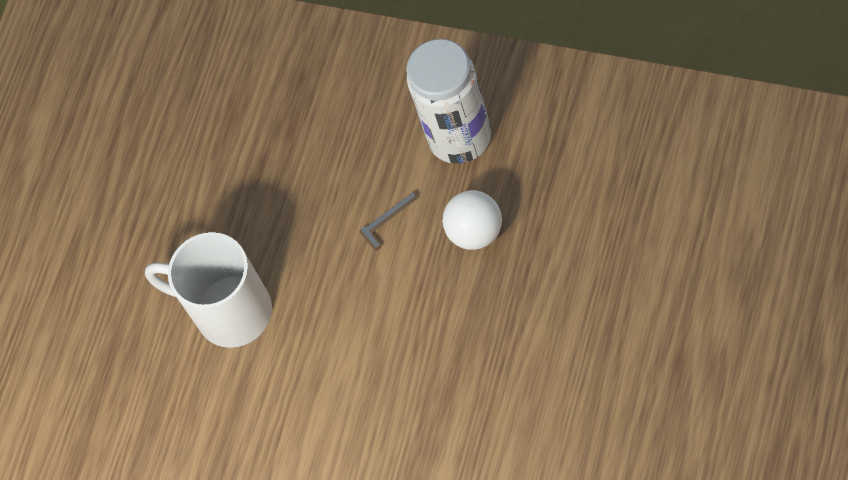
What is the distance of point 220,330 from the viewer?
79.17 inches

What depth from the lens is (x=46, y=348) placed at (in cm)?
208.2

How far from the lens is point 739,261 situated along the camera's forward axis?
2.007 meters

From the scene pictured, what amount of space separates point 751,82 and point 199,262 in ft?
1.856

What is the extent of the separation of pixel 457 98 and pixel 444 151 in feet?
0.342

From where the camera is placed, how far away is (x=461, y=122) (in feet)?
6.601

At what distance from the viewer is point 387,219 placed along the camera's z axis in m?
2.075

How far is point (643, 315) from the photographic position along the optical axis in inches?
78.75

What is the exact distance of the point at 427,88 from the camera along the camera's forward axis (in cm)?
196.2

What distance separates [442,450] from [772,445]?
0.995ft

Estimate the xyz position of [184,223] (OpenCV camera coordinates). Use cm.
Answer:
(-23.8, -1.6, 211.4)

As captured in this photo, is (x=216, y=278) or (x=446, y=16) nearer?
(x=216, y=278)

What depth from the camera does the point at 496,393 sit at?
6.535ft

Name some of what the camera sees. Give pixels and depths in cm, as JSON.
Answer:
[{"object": "ball", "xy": [472, 220], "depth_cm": 200.7}, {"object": "mug", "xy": [212, 281], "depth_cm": 207.3}]

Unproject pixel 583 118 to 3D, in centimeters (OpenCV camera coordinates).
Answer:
(15.7, -12.0, 209.2)

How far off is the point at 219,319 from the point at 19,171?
320mm

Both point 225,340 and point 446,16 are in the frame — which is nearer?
point 225,340
